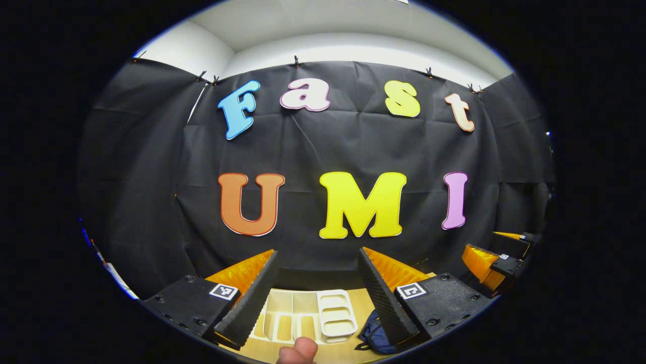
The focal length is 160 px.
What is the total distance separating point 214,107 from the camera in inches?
14.97

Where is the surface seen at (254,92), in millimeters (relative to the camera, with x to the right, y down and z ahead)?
(-213, -323, 389)

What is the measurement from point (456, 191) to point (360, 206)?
1.356 feet

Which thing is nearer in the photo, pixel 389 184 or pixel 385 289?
pixel 385 289

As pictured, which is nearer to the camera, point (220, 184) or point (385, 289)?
point (385, 289)

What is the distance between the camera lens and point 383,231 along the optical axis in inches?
17.91

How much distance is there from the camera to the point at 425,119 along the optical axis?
435 millimetres

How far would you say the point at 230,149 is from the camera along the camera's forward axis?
39.8cm

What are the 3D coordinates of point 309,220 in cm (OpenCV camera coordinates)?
(-3.6, 11.5, 43.5)

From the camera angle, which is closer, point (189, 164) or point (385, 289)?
point (385, 289)

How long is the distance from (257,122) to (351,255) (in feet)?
1.770

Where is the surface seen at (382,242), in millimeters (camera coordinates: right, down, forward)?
(196, 217, 464)

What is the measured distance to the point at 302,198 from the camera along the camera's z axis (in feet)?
1.402

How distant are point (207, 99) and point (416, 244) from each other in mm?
966

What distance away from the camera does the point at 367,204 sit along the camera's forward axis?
1.455ft

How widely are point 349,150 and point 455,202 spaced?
48.8 centimetres

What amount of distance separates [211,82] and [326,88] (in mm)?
442

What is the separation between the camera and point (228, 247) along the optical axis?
41.5cm

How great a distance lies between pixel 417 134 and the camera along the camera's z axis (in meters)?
0.436

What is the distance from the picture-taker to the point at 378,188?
1.449ft

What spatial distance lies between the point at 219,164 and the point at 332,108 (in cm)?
38.0
